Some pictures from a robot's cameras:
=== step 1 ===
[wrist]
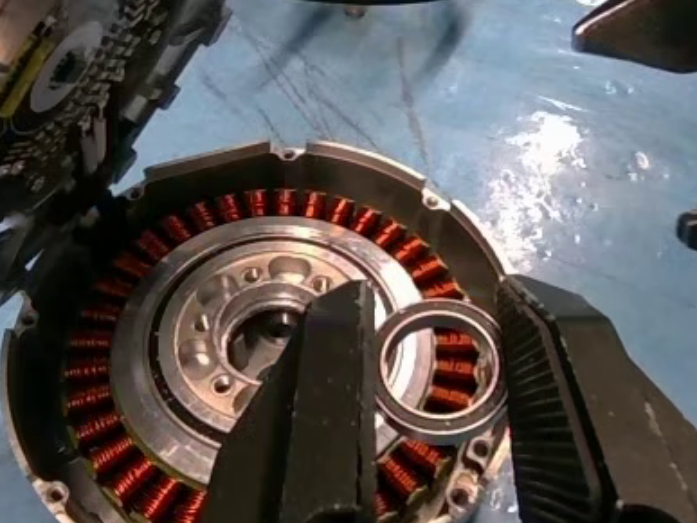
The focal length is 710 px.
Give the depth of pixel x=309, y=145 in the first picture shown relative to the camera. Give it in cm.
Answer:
16.0 centimetres
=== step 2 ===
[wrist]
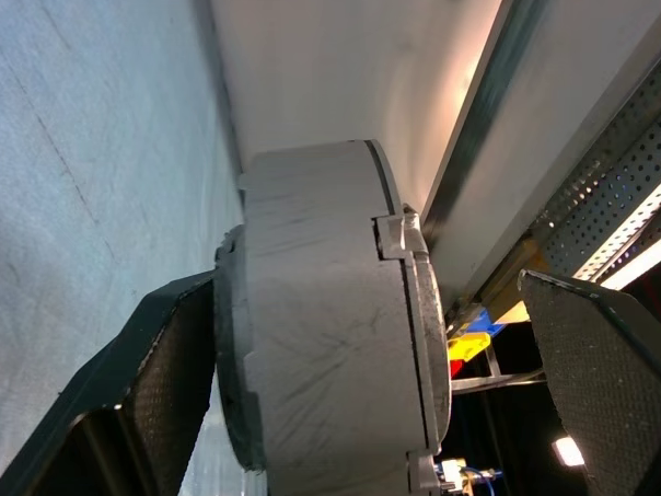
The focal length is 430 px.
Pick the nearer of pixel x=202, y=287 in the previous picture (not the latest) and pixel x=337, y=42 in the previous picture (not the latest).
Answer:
pixel x=202, y=287 in the previous picture (not the latest)
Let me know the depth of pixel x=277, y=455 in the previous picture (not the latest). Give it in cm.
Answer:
7.0 centimetres
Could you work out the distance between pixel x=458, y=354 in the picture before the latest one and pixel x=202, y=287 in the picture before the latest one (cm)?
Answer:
5.1 centimetres
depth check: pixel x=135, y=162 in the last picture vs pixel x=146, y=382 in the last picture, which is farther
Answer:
pixel x=135, y=162 in the last picture
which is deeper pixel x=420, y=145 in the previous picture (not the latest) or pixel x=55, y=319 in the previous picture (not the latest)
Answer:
pixel x=420, y=145 in the previous picture (not the latest)
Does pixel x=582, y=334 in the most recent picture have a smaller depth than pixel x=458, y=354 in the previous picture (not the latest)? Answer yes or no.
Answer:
yes
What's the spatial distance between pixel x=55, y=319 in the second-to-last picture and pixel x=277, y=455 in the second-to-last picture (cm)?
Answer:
8.2 centimetres
